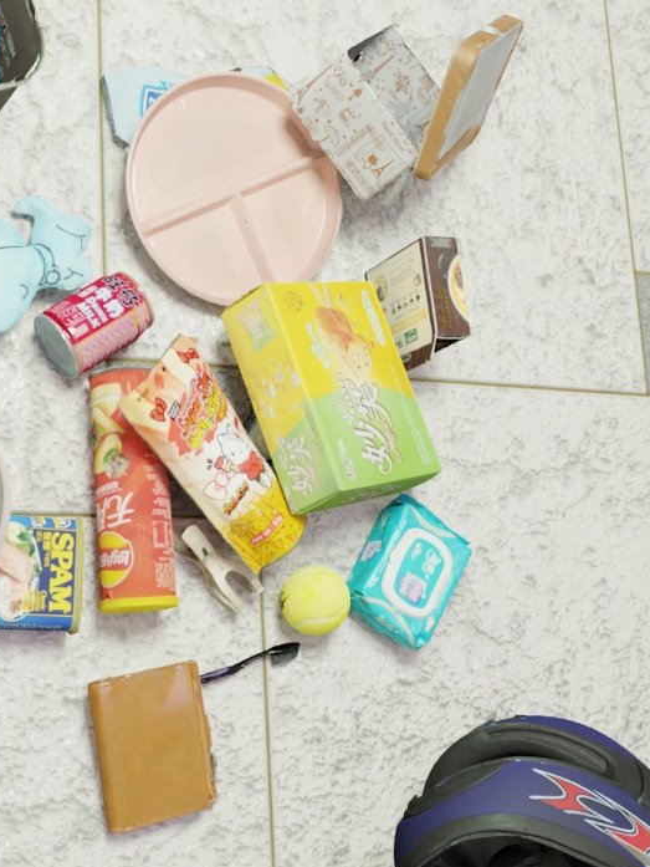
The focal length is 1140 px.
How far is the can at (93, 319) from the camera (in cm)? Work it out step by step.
Edge pixels: (45, 354), (144, 294)
True span parallel to the image plane ≈ 10.6 cm
Apparent span = √((144 - 45)² + (354 - 294)²) = 116 px
Depth = focal length × true span / apparent span = 1140 × 10.6 / 116 = 104.2 cm
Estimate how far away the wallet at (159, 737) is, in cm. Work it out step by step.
Edge pixels: (141, 670), (166, 821)
True span parallel to the image plane ≈ 13.4 cm
Apparent span = √((166 - 141)² + (821 - 670)²) = 153 px
Depth = focal length × true span / apparent span = 1140 × 13.4 / 153 = 99.8 cm
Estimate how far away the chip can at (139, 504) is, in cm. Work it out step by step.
Edge pixels: (124, 367), (140, 611)
True span parallel to the image plane ≈ 21.9 cm
Apparent span = √((140 - 124)² + (611 - 367)²) = 245 px
Depth = focal length × true span / apparent span = 1140 × 21.9 / 245 = 101.9 cm
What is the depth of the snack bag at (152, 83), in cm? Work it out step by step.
Edge pixels: (110, 130), (275, 71)
True span parallel to the image plane ≈ 17.5 cm
Apparent span = √((275 - 110)² + (130 - 71)²) = 175 px
Depth = focal length × true span / apparent span = 1140 × 17.5 / 175 = 114.0 cm
